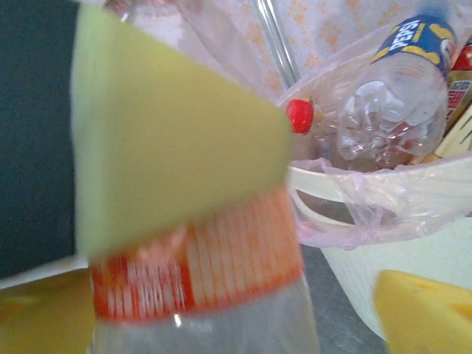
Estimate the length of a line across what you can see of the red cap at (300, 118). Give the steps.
True size ≈ 3.1 cm
Opposite edges: (300, 99), (300, 133)
Apparent size = 133 − 99 = 34 px
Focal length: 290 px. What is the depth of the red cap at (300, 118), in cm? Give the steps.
Depth = focal length × true size ÷ apparent size = 290 × 3.1 ÷ 34 = 26.4 cm
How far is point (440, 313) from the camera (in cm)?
6.5
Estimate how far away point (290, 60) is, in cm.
73.1
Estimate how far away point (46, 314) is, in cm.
6.7
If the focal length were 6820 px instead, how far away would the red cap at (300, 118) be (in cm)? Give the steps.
Depth = focal length × true size ÷ apparent size = 6820 × 3.1 ÷ 34 = 621.8 cm
